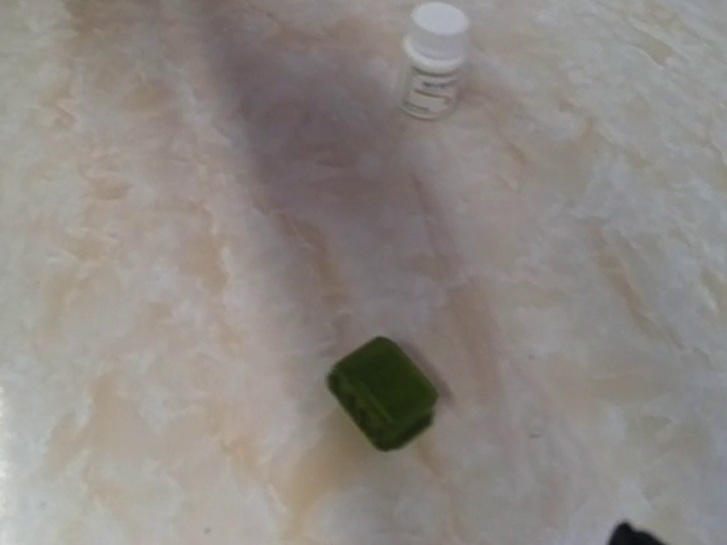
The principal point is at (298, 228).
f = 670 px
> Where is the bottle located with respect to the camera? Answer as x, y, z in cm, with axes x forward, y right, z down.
34.1, 7.1, -8.8
